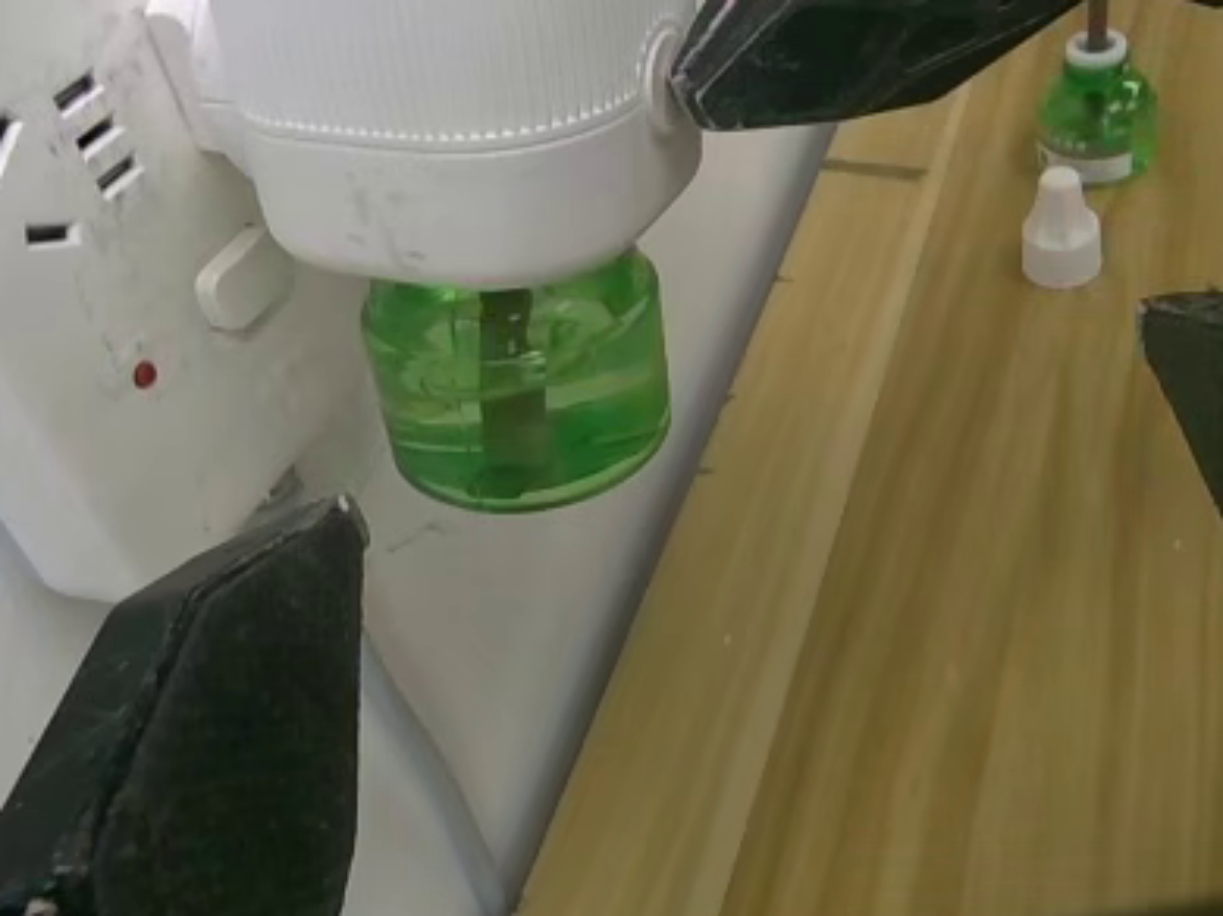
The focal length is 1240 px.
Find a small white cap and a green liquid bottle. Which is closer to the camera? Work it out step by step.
Small white cap: at (1061, 233), depth ~ 37.3 cm
Green liquid bottle: at (525, 393), depth ~ 15.4 cm
Compare the depths: 15.4 < 37.3
Answer: green liquid bottle
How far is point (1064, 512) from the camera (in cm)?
32.1
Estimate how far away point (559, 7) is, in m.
0.122
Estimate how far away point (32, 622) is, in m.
0.174
